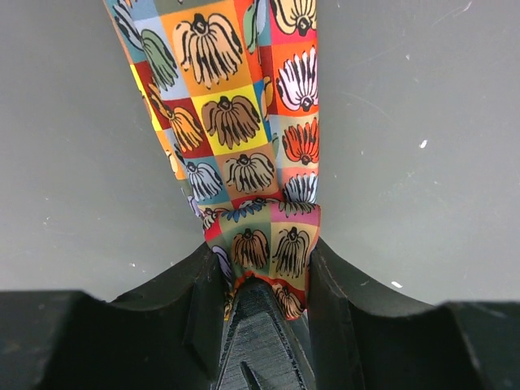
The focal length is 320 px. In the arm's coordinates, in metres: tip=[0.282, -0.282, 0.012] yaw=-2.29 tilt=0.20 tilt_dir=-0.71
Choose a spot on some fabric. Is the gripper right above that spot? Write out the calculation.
Fabric: at (224, 71)
Spot straight below the gripper: (266, 236)
Offset right in the picture: about -0.010 m
Offset up in the picture: about 0.080 m
Picture right, in the arm's axes = (cos(yaw), sin(yaw)) = (cos(-2.29), sin(-2.29)) = (-0.659, -0.752)
Picture up, in the arm's axes = (-sin(yaw), cos(yaw)) = (0.752, -0.659)
Move = offset right * picture right + offset up * picture up = -0.010 * (-0.659, -0.752) + 0.080 * (0.752, -0.659) = (0.067, -0.045) m
New position = tip + move = (0.282, -0.282) + (0.067, -0.045) = (0.349, -0.327) m
Distance to move = sqrt(0.067^2 + (-0.045)^2) = 0.081 m
Lined up (within 0.02 m)? 0.081 >= 0.02, so no
